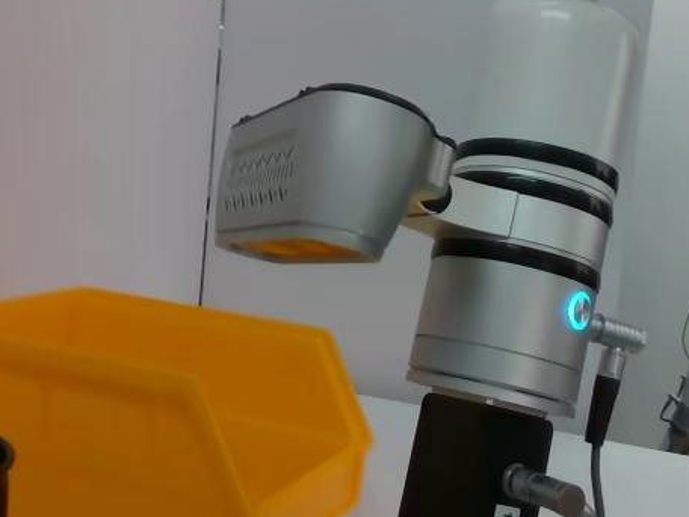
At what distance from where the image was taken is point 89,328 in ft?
1.978

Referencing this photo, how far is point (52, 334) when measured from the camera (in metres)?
0.586

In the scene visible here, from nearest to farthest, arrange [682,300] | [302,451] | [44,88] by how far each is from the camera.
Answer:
[302,451] < [44,88] < [682,300]

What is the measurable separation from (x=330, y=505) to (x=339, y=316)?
1.328 ft

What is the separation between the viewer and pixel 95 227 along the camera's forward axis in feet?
2.456

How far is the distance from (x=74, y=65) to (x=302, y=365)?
0.311 meters

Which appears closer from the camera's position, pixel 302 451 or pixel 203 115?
pixel 302 451

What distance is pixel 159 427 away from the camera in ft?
1.437

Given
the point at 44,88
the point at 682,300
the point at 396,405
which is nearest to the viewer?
the point at 44,88

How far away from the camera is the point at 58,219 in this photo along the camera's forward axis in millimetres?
699

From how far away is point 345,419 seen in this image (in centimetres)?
53.2

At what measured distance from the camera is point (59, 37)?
2.216ft

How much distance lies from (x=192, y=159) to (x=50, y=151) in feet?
0.723

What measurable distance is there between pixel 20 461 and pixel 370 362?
45.5 cm

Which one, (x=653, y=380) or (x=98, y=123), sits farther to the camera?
(x=653, y=380)

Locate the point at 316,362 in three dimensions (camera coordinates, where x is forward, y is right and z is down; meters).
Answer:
(0.538, -0.016, 0.060)

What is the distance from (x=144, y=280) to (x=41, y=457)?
370mm

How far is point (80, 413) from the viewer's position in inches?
17.99

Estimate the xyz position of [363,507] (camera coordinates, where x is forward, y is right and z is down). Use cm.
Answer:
(60.0, 1.2, 16.0)

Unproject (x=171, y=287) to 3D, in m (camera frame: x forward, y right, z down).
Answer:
(0.885, -0.164, 0.028)

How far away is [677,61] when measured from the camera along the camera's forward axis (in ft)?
7.270

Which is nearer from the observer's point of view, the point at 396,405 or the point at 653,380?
the point at 396,405

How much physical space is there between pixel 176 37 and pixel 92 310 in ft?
1.064
